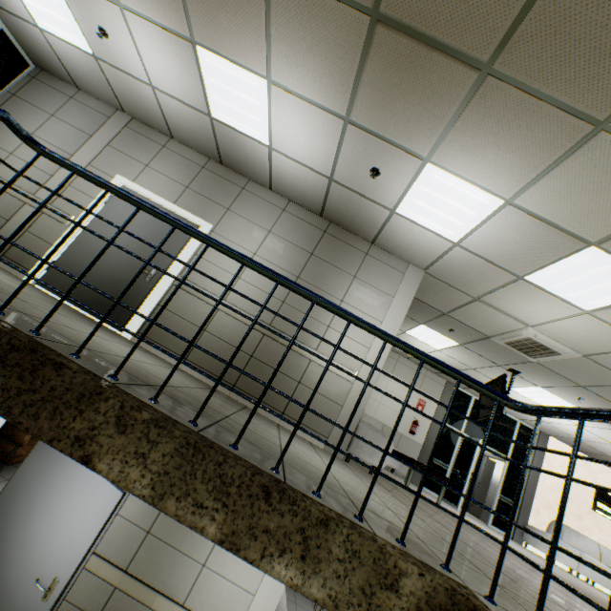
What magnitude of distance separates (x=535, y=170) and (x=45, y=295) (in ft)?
19.2

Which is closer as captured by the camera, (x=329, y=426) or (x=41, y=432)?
(x=41, y=432)

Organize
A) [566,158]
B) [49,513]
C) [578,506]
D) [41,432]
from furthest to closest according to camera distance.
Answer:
[578,506] > [49,513] > [566,158] > [41,432]

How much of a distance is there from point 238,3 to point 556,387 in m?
8.47

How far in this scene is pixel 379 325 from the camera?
493 centimetres

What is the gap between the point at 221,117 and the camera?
4.40 metres

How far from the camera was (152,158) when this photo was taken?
17.5 ft

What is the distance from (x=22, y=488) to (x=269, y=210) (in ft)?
16.6

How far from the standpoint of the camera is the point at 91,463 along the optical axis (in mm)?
1314

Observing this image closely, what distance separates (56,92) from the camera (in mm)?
5520

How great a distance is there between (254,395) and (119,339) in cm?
191

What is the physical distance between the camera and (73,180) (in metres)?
5.07

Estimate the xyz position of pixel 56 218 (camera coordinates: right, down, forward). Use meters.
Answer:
(-3.93, -1.38, 4.83)

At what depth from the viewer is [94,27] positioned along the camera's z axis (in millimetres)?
4074

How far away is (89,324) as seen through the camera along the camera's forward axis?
357 cm

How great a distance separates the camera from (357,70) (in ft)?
9.62

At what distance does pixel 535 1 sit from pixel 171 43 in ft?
12.3

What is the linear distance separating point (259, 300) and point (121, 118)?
4.20 m

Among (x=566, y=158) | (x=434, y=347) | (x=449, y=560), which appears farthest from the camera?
(x=434, y=347)

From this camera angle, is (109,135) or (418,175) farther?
(109,135)

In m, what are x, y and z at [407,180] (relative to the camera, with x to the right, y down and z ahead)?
(1.25, -1.53, 3.76)

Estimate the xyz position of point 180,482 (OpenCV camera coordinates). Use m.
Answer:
(-0.54, 0.77, 1.33)

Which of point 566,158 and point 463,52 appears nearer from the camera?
point 463,52
